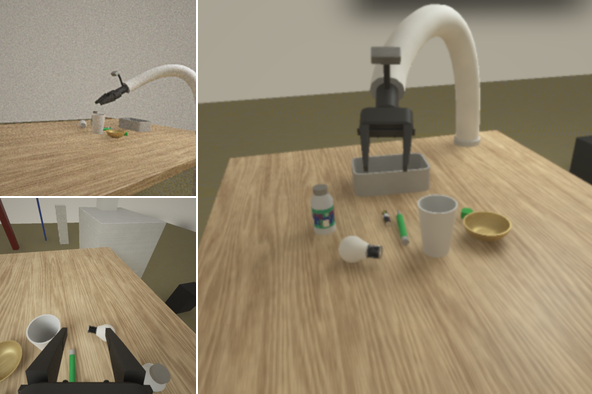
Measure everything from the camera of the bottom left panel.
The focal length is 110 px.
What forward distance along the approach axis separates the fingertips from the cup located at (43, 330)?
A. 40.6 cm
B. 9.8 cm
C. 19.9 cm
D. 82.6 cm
B. 9.8 cm

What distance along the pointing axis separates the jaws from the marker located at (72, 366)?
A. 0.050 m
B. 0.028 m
A. 0.050 m

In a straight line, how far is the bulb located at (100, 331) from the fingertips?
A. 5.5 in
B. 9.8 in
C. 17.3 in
A. 5.5 in

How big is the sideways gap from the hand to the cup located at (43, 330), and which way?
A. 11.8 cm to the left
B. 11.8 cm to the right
A. 11.8 cm to the left

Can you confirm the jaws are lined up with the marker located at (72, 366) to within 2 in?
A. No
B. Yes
A. No

